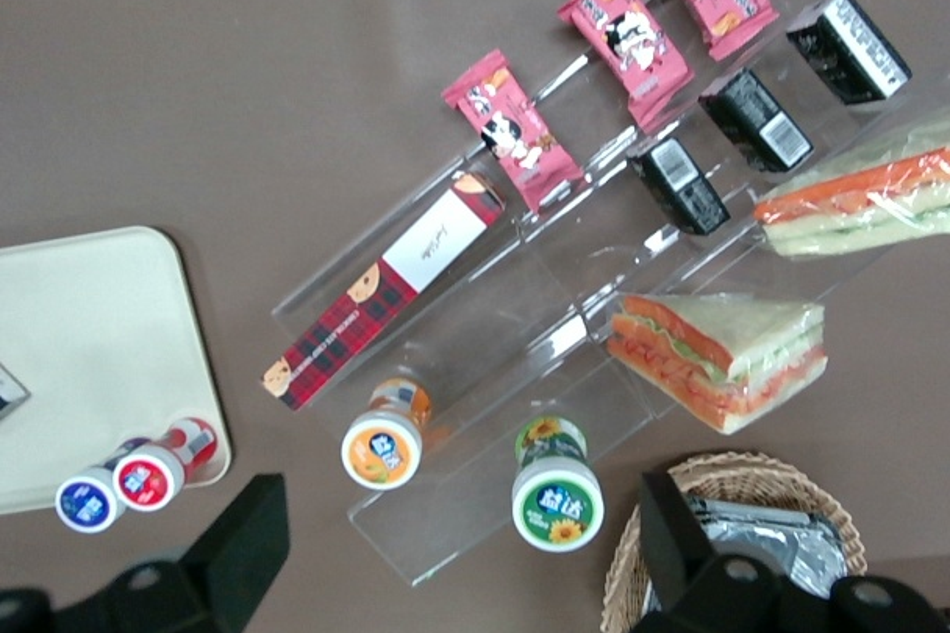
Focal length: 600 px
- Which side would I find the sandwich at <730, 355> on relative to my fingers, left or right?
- Right, no doubt.
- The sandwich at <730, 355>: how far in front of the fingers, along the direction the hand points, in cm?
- 15.9 centimeters in the pointing direction.
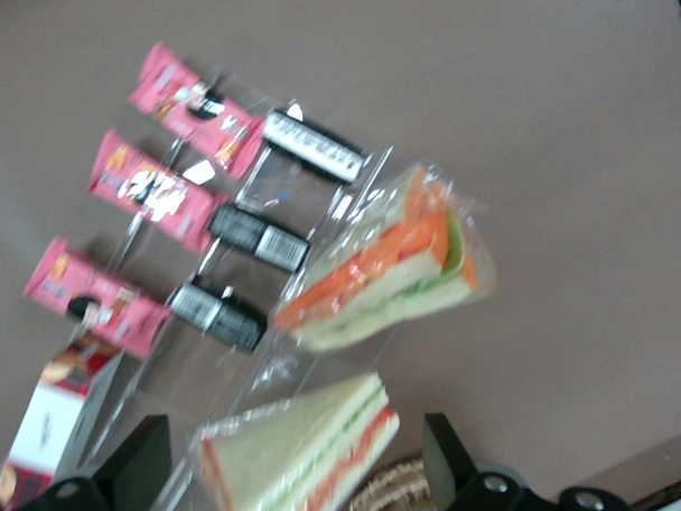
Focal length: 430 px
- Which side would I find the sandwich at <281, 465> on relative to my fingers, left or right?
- Left, no doubt.
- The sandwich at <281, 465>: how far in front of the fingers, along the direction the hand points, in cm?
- 8.8 centimeters in the pointing direction.
